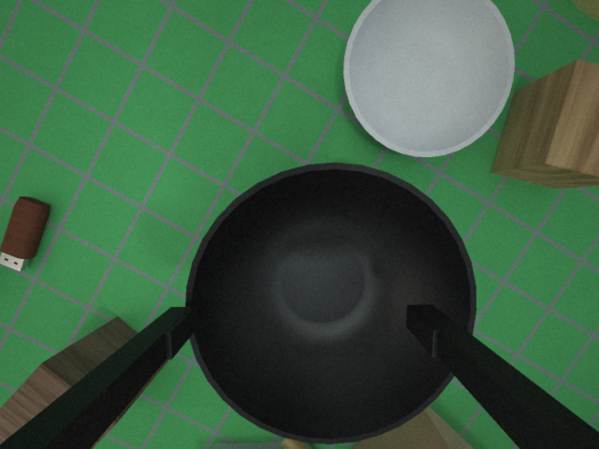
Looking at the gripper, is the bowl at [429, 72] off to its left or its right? Right.
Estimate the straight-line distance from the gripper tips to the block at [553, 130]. 15.9cm.
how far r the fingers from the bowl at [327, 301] 5.0cm.
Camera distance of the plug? 13.5cm.
